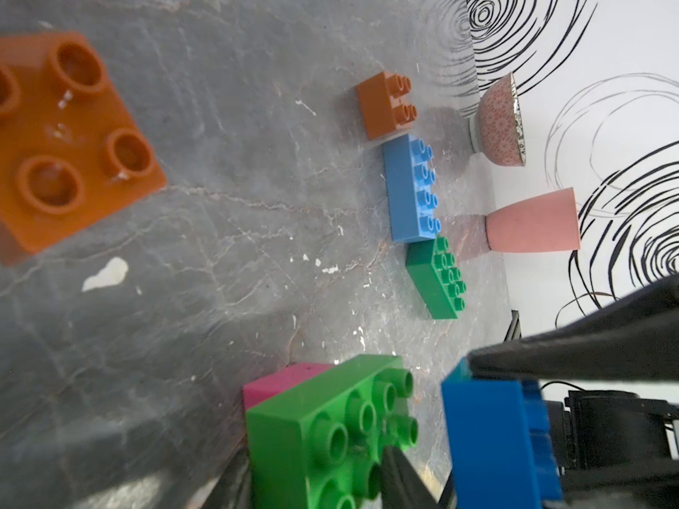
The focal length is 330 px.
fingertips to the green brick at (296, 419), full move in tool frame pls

0.005m left, 0.023m up, 0.008m back

